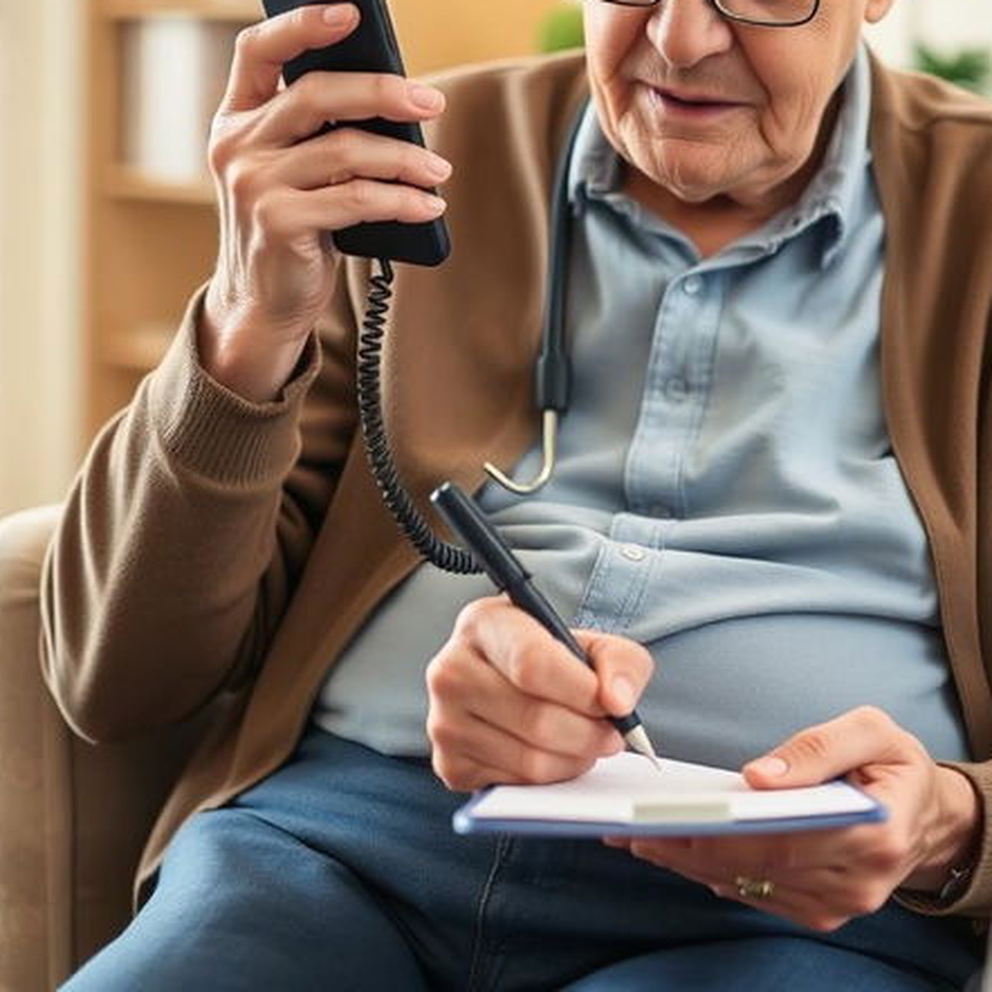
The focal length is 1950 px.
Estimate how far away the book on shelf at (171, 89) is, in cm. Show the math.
Edges: (183, 14), (150, 182)
True size ~ 32.0 cm
Size in the image = sqrt((183 - 150)**2 + (182 - 14)**2) = 171 px
Depth = focal length * true size / size in the image = 1950 * 32.0 / 171 = 364.9 cm
